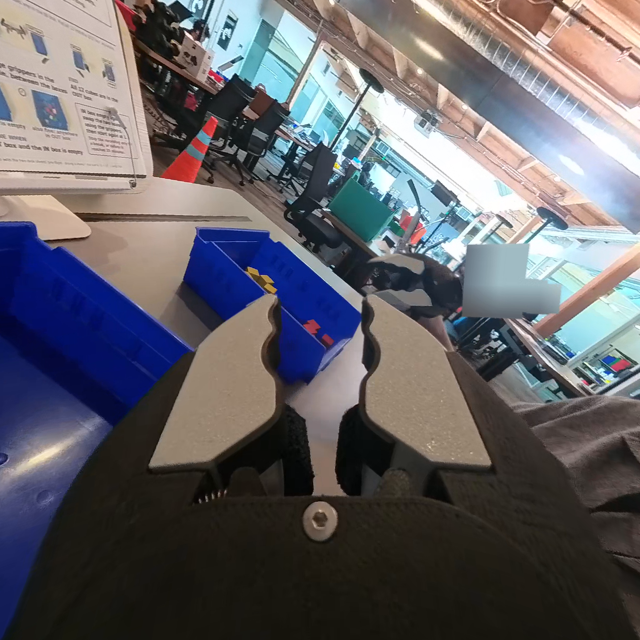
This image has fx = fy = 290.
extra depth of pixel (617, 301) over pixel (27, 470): 4.049 metres
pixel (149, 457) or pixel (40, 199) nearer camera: pixel (149, 457)
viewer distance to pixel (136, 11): 4.108 metres
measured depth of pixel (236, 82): 2.494 metres
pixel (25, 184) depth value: 0.289 metres
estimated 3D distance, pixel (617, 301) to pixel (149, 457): 6.131 metres
